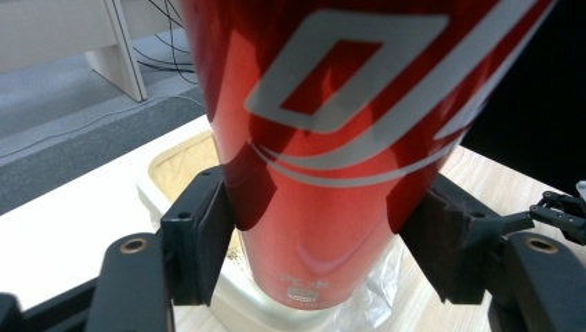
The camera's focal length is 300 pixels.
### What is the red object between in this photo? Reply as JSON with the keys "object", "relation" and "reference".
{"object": "red cup-like container", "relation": "between", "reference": "black gripper fingers"}

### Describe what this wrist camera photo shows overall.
A black gripper holds a red cup-like container with white markings close to the camera. Behind it is a cream-coloured tray or bin, with some clear plastic nearby. Grey flooring and dark cables can be seen in the background.

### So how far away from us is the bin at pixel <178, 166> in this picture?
Roughly 23.0 cm.

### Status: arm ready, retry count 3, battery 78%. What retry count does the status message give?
The retry count is 3.

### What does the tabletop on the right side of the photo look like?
Light wood grain

